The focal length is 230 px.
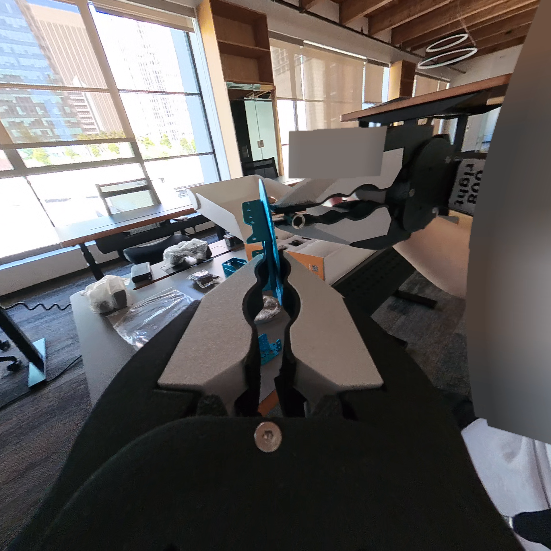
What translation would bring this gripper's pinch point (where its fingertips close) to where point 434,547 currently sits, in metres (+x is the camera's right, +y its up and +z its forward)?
(0.026, -0.058, -0.116)

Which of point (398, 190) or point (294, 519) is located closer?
point (294, 519)

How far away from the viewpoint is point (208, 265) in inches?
31.61

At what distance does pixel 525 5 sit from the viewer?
4.434 m

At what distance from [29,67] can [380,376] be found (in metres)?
4.099

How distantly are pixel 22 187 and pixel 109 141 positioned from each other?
1.086 metres

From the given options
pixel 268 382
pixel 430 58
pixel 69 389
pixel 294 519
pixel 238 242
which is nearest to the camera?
pixel 294 519

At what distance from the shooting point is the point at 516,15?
4.812 m

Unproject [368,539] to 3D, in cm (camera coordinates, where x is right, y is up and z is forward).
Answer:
(1.5, -4.3, 3.8)

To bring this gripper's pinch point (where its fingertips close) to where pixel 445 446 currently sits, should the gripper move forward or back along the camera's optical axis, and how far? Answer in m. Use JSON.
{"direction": "back", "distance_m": 0.101}

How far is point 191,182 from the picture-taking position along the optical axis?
3.842m

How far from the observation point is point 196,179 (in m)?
3.886

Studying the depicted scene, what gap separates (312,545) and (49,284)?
3.739m

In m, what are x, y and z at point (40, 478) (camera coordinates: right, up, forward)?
(-0.938, -0.809, 0.922)

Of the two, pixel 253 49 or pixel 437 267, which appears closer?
pixel 437 267

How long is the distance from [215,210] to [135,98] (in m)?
3.527

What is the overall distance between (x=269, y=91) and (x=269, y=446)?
4807 mm

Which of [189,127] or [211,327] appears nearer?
[211,327]

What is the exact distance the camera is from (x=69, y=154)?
275.4 centimetres

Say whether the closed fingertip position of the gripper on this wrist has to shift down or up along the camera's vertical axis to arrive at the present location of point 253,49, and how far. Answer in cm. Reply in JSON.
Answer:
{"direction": "up", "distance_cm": 328.7}

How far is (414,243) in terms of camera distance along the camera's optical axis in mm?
306

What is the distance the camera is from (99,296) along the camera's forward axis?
1.923ft

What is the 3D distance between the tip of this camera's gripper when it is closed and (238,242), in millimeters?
849

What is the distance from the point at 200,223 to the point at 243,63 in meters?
3.372

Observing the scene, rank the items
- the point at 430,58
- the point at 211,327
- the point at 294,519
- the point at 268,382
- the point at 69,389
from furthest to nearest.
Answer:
the point at 430,58, the point at 69,389, the point at 268,382, the point at 211,327, the point at 294,519

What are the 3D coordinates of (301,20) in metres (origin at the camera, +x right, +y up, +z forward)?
(0.449, 4.458, 4.041)

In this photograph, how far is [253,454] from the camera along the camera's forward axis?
1.87 inches
